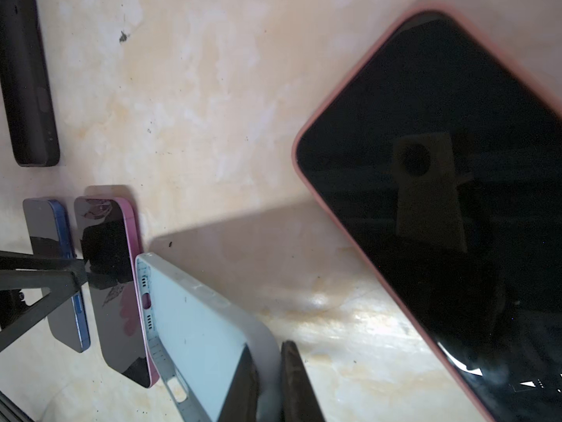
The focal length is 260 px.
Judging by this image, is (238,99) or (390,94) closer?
(390,94)

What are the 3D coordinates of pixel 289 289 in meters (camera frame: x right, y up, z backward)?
(0.004, -0.039, -0.141)

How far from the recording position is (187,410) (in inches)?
5.77

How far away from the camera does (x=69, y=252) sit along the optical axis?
0.790 feet

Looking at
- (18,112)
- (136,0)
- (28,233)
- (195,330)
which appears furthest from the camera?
(28,233)

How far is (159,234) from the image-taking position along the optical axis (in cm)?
18.3

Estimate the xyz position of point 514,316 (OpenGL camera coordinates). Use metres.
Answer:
(0.076, -0.032, -0.090)

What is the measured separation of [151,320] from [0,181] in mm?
288

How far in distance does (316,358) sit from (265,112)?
0.399ft

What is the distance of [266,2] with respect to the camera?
0.395 feet

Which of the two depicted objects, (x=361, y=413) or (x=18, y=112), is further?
(x=18, y=112)

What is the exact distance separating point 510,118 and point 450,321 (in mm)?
66

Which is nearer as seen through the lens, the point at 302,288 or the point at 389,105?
the point at 389,105

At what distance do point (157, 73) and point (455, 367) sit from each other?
0.20 metres

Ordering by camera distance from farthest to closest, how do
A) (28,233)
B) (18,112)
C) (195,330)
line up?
1. (28,233)
2. (18,112)
3. (195,330)

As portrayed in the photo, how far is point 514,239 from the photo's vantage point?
86 mm

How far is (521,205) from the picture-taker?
8.4cm

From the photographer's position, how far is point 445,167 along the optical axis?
91 mm

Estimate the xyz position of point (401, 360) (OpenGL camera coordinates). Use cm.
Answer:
(5.3, -6.2, -12.1)

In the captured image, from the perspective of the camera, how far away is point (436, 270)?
0.321 feet

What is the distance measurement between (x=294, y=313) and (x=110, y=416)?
264 millimetres

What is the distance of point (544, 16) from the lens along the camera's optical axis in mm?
83

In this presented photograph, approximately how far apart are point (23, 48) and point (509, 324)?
0.37 m
